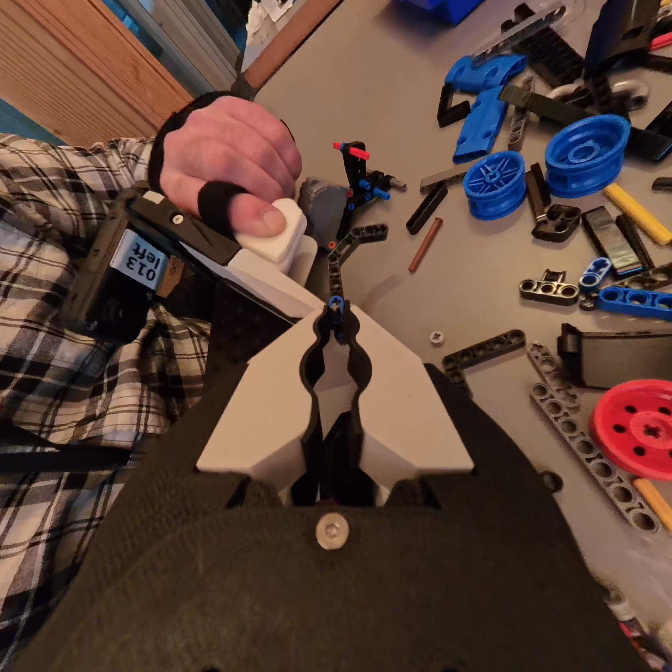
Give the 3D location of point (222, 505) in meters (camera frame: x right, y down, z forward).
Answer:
(-0.023, 0.034, 0.056)

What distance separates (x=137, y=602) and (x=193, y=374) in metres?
0.287

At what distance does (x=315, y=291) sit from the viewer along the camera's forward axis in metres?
0.233

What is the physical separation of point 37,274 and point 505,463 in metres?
0.361

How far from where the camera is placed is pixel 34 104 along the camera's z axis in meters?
0.463

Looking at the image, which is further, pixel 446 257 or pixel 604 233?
pixel 446 257

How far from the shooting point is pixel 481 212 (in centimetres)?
16.9

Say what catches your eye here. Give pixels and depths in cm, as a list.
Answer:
- black assembly [356, 170]: 21.6 cm
- bent black beam [336, 269]: 15.6 cm

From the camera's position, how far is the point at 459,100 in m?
0.223

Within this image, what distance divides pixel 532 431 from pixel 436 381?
0.070 metres

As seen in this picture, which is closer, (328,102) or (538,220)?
(538,220)

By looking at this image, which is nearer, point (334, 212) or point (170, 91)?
point (334, 212)

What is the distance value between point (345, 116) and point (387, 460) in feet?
1.224

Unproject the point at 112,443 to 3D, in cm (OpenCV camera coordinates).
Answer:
(-17.8, 8.6, 22.5)

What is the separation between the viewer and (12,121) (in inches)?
95.96

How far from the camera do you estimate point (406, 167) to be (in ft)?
0.752

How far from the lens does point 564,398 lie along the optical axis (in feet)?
0.389

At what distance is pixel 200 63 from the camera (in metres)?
3.499
